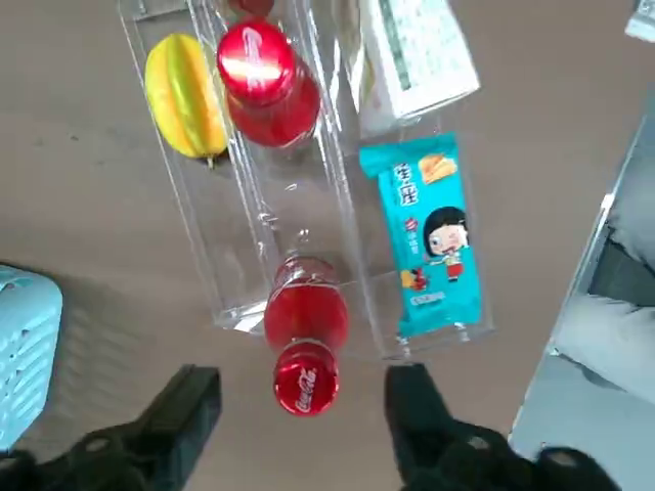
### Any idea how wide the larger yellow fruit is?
5.6 cm, roughly.

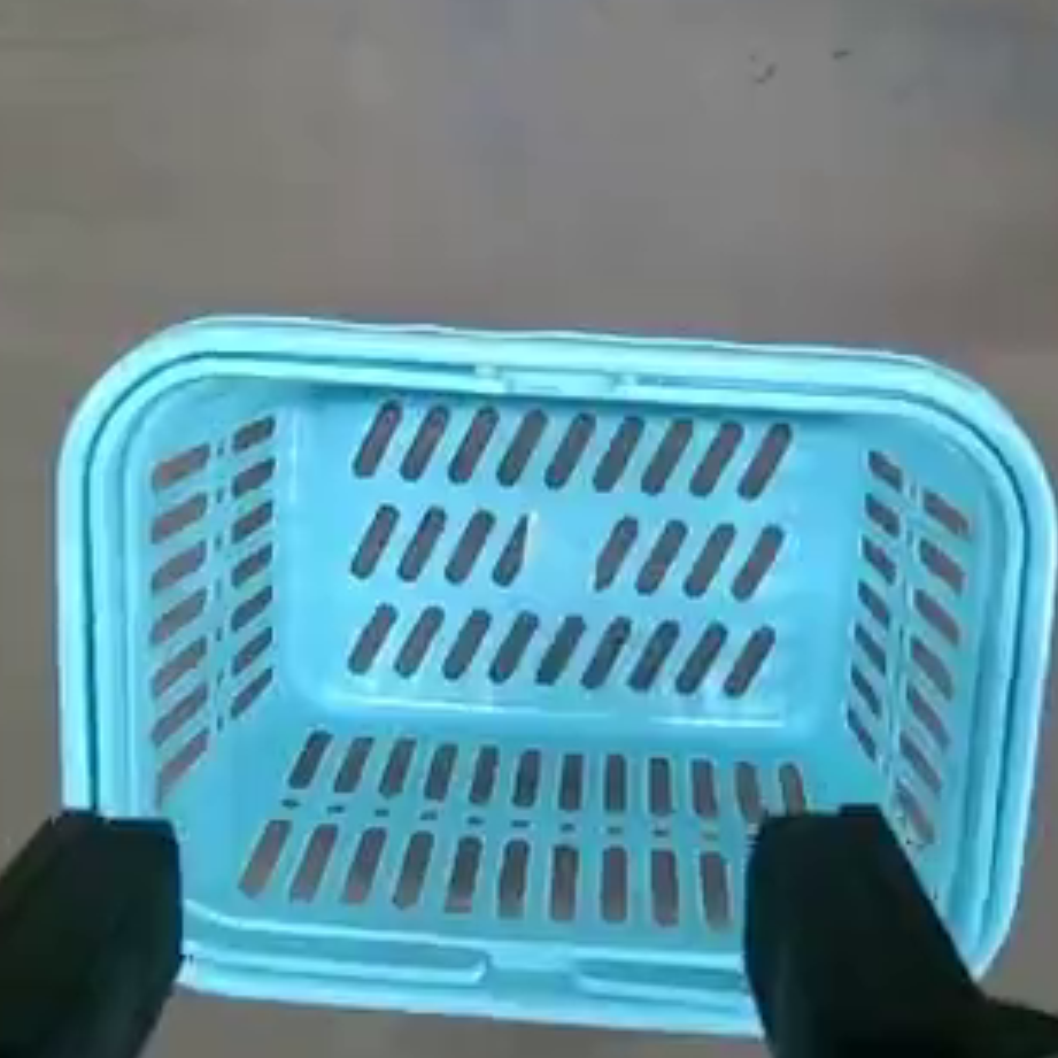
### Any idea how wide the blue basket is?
32.0 cm, roughly.

